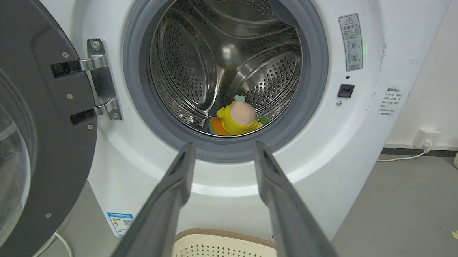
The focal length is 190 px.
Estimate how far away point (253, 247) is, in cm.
43.8
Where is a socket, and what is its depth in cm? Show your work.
Position in the image: (428, 134)
Edge pixels: (421, 148), (432, 129)
Span in pixels = sqrt((432 - 421)^2 + (148 - 129)^2) = 22 px
Real span ≈ 10.3 cm
Distance from the camera = focal length * real span / span in pixels = 190 * 10.3 / 22 = 89.0 cm
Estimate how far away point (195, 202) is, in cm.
45.0
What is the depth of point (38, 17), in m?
0.220
